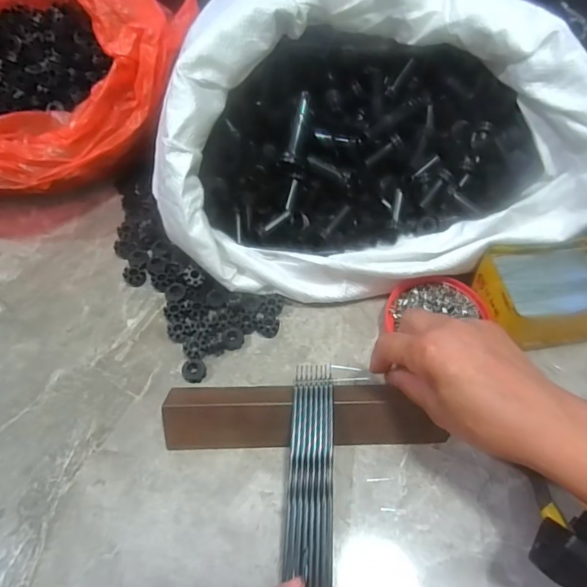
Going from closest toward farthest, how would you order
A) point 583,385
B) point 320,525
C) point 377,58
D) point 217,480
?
point 320,525, point 217,480, point 583,385, point 377,58

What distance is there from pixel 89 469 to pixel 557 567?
0.323 m

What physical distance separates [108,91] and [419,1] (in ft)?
0.924

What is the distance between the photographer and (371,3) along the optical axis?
15.56 inches

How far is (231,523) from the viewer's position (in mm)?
336

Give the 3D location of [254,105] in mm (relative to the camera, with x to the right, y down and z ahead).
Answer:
(-34, -172, 444)

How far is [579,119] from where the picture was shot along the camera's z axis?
366 mm

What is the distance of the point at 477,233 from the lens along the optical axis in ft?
1.307

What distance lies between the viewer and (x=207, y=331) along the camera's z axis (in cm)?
41.1

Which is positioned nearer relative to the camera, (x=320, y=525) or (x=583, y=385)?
(x=320, y=525)

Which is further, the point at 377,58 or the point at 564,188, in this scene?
the point at 377,58

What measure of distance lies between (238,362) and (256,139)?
20.5 cm

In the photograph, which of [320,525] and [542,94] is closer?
[320,525]

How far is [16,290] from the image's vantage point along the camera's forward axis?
44.9cm

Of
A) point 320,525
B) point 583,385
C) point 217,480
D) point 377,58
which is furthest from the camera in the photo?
point 377,58

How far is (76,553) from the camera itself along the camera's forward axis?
0.329m

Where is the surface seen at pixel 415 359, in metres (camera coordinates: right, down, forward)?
(0.079, 0.043, 0.296)

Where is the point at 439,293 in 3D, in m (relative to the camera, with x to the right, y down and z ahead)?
(0.136, 0.000, 0.426)

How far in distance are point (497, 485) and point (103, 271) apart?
39.2cm

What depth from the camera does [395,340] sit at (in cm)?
31.7

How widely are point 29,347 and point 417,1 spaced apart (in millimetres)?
433

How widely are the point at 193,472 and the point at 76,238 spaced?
0.873 feet

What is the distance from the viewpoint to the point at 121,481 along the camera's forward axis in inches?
13.96
